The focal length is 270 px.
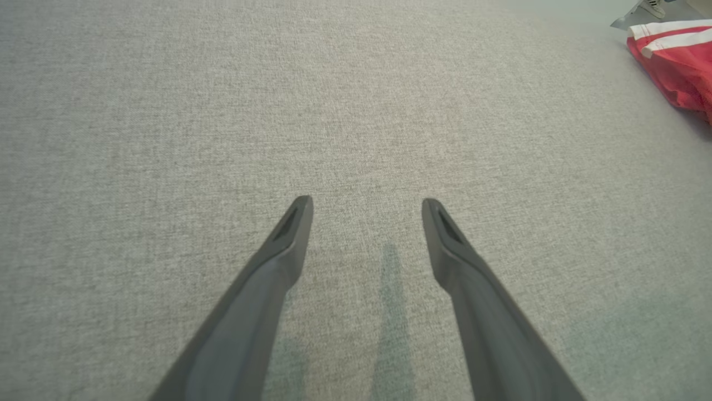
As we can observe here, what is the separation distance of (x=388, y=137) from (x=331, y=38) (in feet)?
0.30

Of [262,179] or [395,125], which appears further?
[395,125]

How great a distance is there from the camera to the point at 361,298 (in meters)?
0.12

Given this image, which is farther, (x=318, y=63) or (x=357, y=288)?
(x=318, y=63)

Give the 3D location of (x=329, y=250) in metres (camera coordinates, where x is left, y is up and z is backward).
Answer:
(0.012, -0.027, -0.124)

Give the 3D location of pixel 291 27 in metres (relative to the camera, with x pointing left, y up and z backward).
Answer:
(0.045, 0.117, -0.190)

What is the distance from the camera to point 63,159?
0.12 meters

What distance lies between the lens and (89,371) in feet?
0.29

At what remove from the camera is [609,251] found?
0.16 m

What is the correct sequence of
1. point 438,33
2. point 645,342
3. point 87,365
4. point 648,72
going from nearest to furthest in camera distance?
point 87,365 < point 645,342 < point 438,33 < point 648,72

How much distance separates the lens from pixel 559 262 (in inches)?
5.87

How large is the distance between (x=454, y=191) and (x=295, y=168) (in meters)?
0.09

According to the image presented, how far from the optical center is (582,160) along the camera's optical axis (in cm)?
19.0

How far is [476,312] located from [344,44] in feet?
0.62

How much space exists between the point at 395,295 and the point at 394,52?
0.17m

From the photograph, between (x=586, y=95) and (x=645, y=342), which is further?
(x=586, y=95)

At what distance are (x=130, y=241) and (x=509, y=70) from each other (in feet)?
0.92

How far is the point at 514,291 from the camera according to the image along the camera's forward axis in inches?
5.36

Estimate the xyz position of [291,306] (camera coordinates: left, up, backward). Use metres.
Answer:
(0.026, -0.047, -0.111)

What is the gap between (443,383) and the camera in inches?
4.44

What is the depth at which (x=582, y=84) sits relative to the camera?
24.5 cm

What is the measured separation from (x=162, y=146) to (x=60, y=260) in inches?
2.40

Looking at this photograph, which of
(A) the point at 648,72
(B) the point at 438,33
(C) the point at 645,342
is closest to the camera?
(C) the point at 645,342
